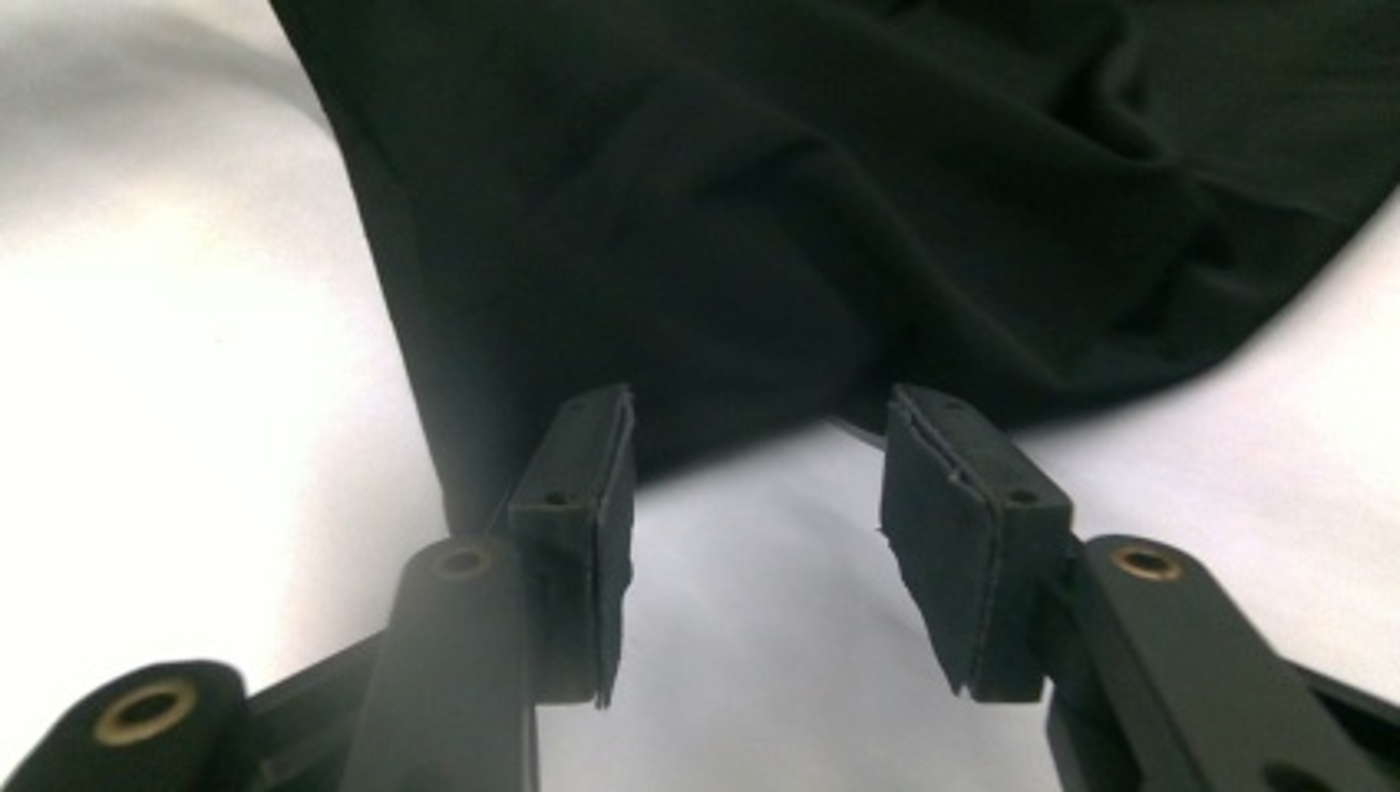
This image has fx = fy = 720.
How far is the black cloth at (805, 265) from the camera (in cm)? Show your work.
True span ~ 19.2 cm
Edges: (378, 265), (1319, 265)
Span in the image = 1319 - 378 = 941 px
Depth = focal length * true span / span in the image = 720 * 19.2 / 941 = 14.7 cm
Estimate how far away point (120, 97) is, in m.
0.204
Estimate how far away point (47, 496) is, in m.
0.136
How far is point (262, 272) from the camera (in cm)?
16.5
